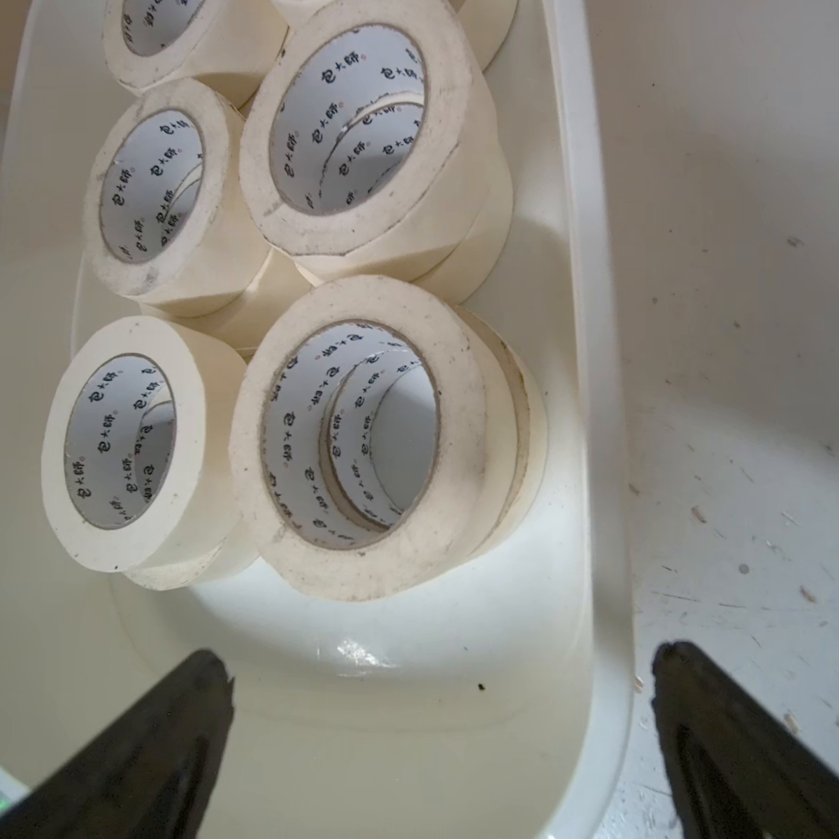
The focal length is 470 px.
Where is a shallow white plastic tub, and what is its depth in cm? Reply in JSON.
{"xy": [433, 709], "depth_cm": 22.0}
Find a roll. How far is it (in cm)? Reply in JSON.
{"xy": [387, 424], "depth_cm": 24.4}
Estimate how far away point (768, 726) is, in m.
0.072
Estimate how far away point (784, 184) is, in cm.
19.1
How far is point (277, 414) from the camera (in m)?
0.194
